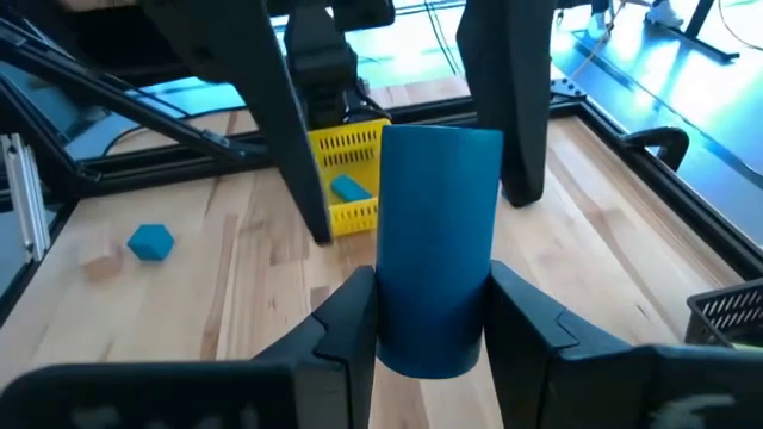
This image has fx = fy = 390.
Question: Hey, how wide's the blue cylinder @ [441, 160]? (in inches) Format: JSON
Answer: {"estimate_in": 1.1}

Question: From where this photo was taken, how far away is the blue cylinder @ [441, 160]? (in inches) Format: JSON
Answer: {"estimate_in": 3.4}

Question: length the blue cylinder @ [441, 160] please
(in inches) Format: JSON
Answer: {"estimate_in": 2.3}

